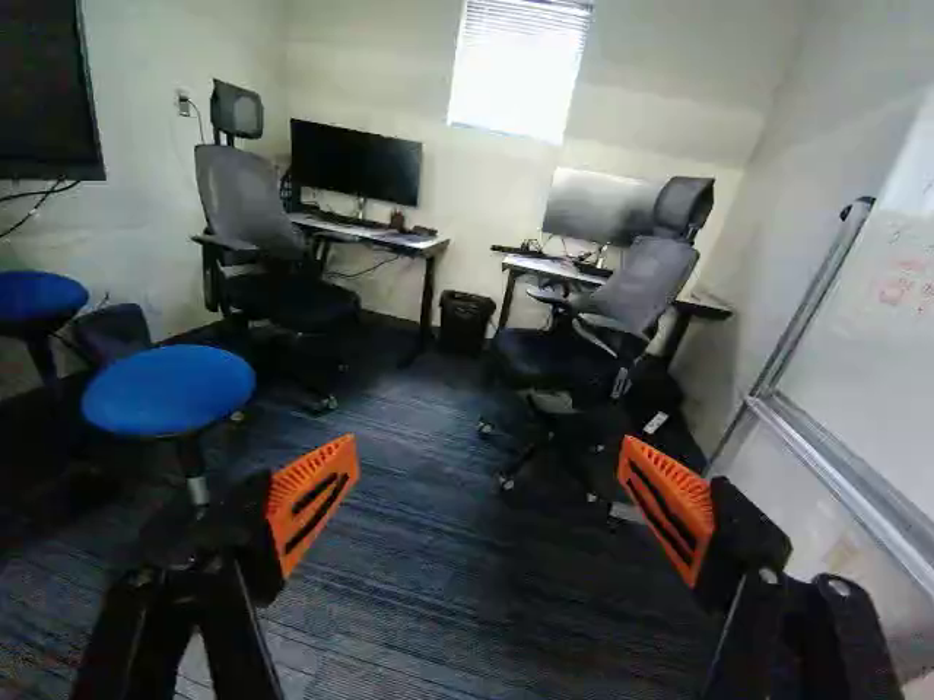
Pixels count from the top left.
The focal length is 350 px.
The dark bin located at (464, 312) is roughly 0.31 m across.
Comparing how far the blue stool located at (170, 393) and the headrest located at (235, 105) are from the camera, the farther is the headrest.
In reality, the monitor located at (371, 166) is 0.36 m wide.
The dark bin located at (464, 312) has a depth from the camera of 2.35 m.
